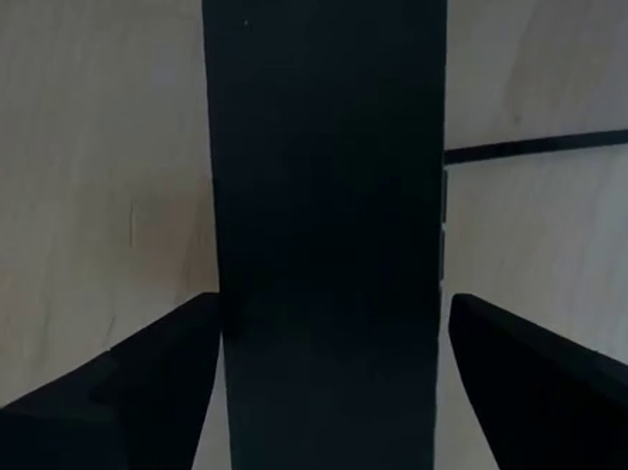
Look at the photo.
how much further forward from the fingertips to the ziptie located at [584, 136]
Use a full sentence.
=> Along where the gripper points, the separation between its tips and the ziptie located at [584, 136] is 60 mm.
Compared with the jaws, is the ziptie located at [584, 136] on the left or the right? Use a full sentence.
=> To bring the tool in line with the ziptie located at [584, 136], nudge it right.
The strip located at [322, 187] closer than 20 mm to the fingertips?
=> No.
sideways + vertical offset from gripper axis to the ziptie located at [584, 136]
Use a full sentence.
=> To line the gripper up with the ziptie located at [584, 136] in its own frame, it should move 88 mm to the right and 32 mm up.
